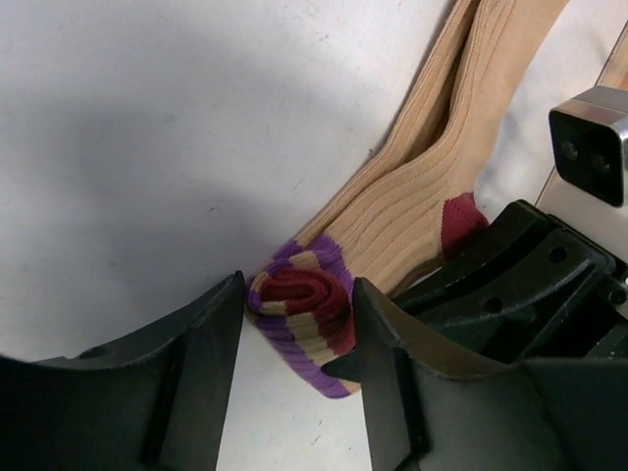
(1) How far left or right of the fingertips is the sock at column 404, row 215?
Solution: 5.0 cm to the right
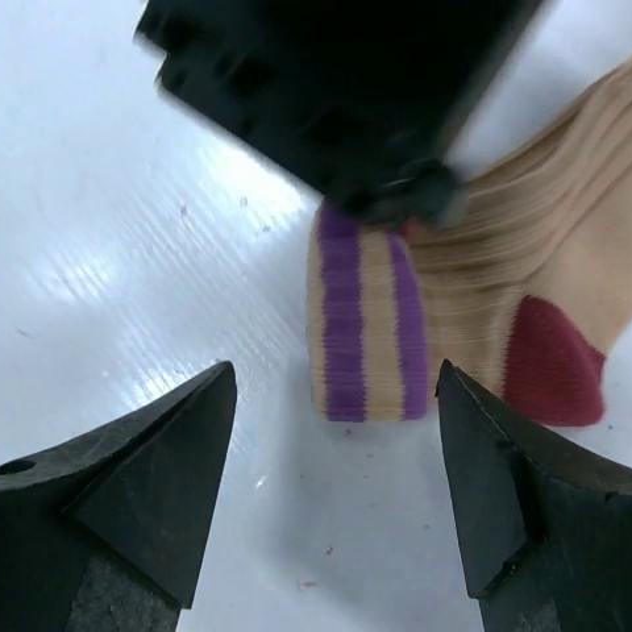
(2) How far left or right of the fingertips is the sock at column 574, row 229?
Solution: 8.9 cm to the right
